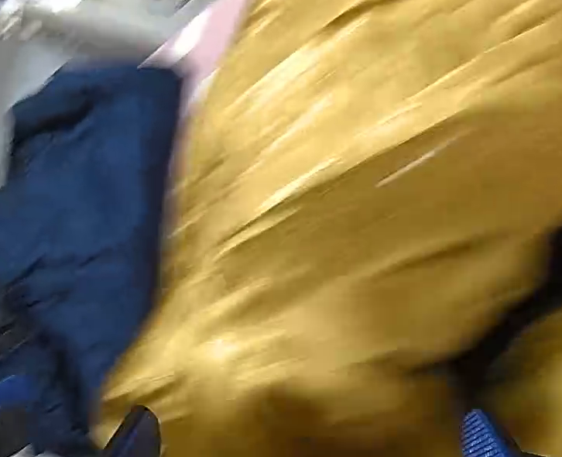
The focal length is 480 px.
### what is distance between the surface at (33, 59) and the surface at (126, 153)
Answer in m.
Roughly 1.31 m.

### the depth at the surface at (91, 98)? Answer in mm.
That's 644 mm.

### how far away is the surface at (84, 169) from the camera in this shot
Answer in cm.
It's about 63 cm away.

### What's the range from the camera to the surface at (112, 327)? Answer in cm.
Approximately 55 cm.

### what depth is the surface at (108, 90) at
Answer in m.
Maybe 0.65 m.

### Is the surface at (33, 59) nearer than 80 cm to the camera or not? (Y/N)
N.

